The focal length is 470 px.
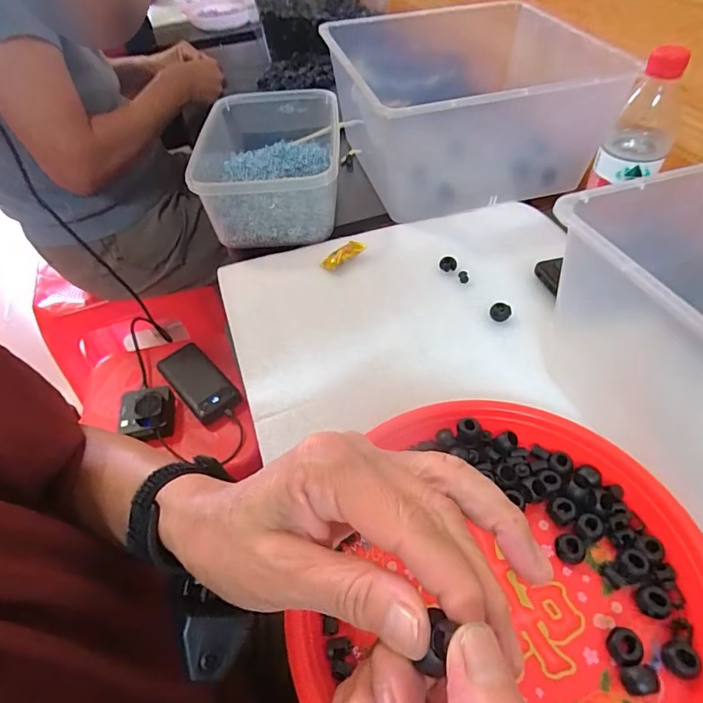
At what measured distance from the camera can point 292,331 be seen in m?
0.45

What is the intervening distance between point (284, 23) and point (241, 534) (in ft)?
3.10

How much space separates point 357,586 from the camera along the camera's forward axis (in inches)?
5.95

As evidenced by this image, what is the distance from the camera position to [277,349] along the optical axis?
1.415 ft

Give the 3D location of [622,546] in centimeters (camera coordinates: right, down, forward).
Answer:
(16.8, 12.1, 28.8)

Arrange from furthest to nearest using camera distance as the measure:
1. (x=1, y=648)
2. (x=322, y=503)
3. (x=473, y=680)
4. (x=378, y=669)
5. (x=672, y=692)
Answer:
(x=672, y=692), (x=1, y=648), (x=322, y=503), (x=378, y=669), (x=473, y=680)

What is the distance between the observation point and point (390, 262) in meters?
0.50

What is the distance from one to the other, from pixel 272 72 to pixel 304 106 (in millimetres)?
181

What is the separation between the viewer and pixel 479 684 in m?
0.12

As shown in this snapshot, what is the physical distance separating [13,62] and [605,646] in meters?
0.81

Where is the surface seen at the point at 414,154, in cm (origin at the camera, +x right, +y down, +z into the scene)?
(8.9, -27.8, 65.4)

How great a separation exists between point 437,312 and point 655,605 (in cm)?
27.8

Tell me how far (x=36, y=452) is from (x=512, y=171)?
2.053 ft

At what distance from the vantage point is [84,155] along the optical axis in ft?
2.17

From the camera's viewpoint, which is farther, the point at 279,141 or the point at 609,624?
the point at 279,141

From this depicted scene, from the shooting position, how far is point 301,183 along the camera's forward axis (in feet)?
1.54

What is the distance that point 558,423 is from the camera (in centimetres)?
33.0

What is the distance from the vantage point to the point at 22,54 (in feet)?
1.87

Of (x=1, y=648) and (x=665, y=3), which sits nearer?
(x=1, y=648)

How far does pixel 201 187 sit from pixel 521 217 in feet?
1.18

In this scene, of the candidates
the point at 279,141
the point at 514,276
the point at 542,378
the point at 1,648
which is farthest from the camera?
the point at 279,141

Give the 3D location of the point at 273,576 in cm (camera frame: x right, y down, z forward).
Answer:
(-2.7, 7.7, 16.1)
